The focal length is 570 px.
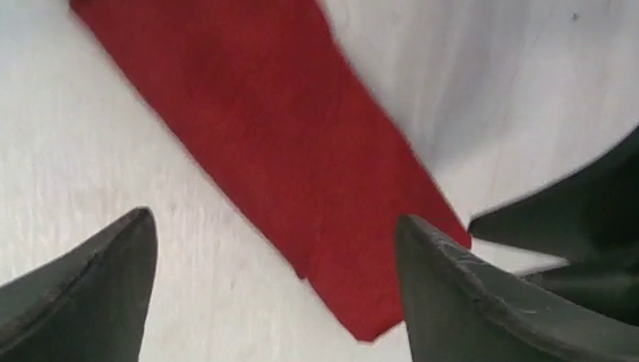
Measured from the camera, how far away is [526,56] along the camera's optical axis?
384mm

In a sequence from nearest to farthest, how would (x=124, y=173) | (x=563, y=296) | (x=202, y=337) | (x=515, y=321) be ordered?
(x=515, y=321) → (x=124, y=173) → (x=563, y=296) → (x=202, y=337)

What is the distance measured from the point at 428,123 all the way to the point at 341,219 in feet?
0.300

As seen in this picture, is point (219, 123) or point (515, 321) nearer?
point (515, 321)

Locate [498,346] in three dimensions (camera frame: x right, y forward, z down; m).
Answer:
(0.025, 0.081, 0.023)

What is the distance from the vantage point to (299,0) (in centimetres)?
22.7

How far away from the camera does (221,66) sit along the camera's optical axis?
8.51 inches

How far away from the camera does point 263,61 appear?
226mm

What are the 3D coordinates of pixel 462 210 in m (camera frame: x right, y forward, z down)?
(0.096, 0.393, 0.020)

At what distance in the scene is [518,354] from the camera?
7.5cm

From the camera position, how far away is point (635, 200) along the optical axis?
296 millimetres

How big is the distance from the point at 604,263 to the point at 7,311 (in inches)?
9.43

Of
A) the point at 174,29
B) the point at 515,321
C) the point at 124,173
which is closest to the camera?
the point at 515,321

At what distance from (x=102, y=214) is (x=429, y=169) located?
0.670 ft

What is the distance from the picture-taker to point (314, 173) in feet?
0.875

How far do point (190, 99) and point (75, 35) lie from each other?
4.8 centimetres

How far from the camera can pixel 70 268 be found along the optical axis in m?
0.100

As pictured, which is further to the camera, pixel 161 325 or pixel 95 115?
pixel 161 325

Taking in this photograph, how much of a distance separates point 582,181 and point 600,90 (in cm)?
20.4

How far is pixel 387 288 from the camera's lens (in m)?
0.322

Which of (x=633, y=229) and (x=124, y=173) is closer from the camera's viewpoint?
(x=124, y=173)

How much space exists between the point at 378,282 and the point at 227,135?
0.132 meters

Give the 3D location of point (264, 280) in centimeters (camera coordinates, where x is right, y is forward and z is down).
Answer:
(-2.9, 29.2, 5.1)
